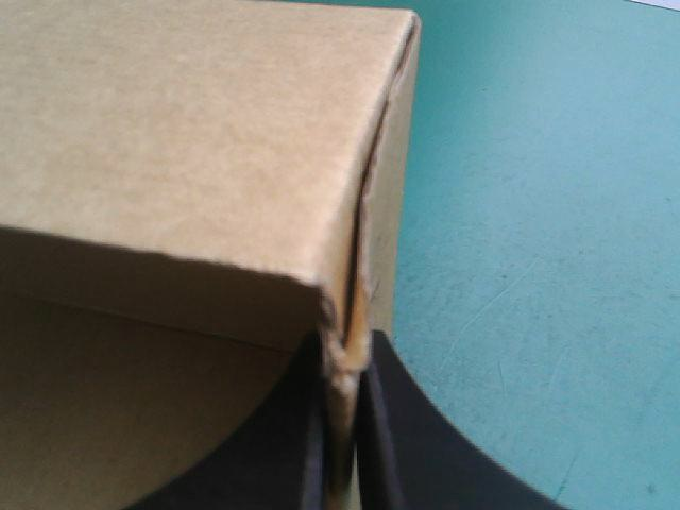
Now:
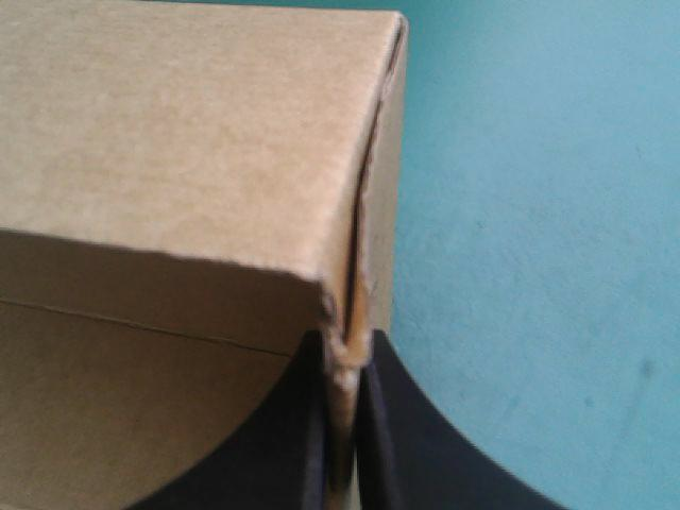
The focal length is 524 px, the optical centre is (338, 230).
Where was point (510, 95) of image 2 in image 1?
[528, 145]
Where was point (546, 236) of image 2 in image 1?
[580, 290]
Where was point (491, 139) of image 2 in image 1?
[511, 188]
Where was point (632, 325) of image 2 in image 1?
out of view
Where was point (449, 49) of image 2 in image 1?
[463, 102]
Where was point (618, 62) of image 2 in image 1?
[639, 116]
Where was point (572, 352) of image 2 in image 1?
[621, 423]
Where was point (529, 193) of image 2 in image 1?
[557, 244]
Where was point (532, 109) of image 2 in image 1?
[553, 160]
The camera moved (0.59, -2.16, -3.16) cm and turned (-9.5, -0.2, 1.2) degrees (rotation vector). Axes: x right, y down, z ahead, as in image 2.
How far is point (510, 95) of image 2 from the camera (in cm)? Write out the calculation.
Same point in image 1: (528, 145)
Lens distortion: small
Without the rotation = (528, 145) rotated by (9.5, 0.2, -1.2) degrees = (535, 48)
Shift in y = 48 - 95 = -47 px
Pixels from centre = 48 - 230 = -182 px
Depth = (focal length * move down - pixels from centre * move ahead) / shift = (524 * (-2.16) - (-182) * (-3.16)) / (-47) = (-1131.84 - 575.12) / (-47) = -1706.96 / (-47) = 36.3 cm
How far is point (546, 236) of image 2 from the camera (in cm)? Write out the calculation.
Same point in image 1: (580, 290)
Lens distortion: small
Without the rotation = (580, 290) rotated by (9.5, 0.2, -1.2) degrees = (581, 198)
Shift in y = 198 - 236 = -38 px
Pixels from centre = 198 - 230 = -32 px
Depth = (focal length * move down - pixels from centre * move ahead) / shift = (524 * (-2.16) - (-32) * (-3.16)) / (-38) = (-1131.84 - 101.12) / (-38) = -1232.96 / (-38) = 32.4 cm
